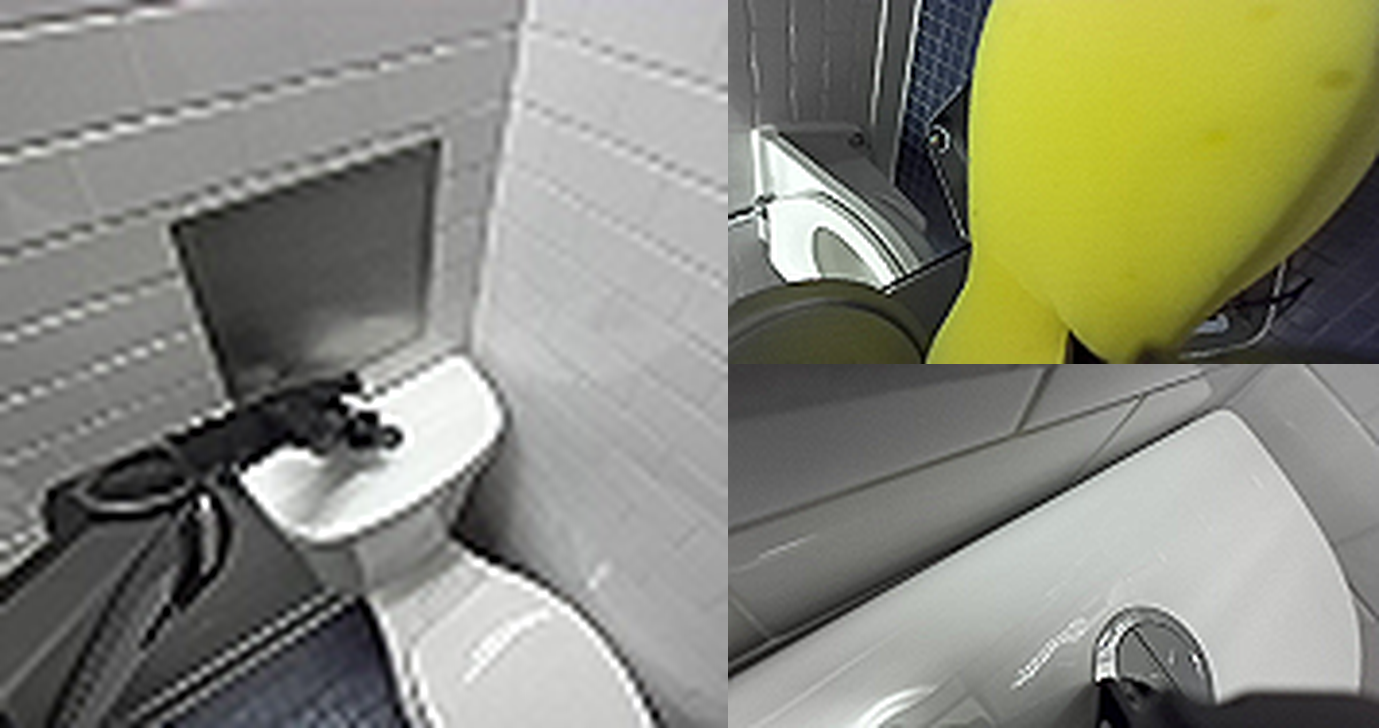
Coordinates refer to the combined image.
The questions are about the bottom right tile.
The point at [1322, 435] has a depth from the camera of 282 millimeters.
The distance from the camera to the point at [1322, 482] is 285 millimeters.
The z-distance from the camera to the point at [1373, 504] is 263 millimeters.
The estimated distance from the point at [1373, 504] to the point at [1322, 482] is 38 millimeters.
Seen from the camera, the point at [1330, 470] lies at a depth of 281 millimeters.
The range from the camera to the point at [1311, 397] is 281 millimeters.
From the viewpoint of this photo, the point at [1338, 462] is 277 millimeters away.
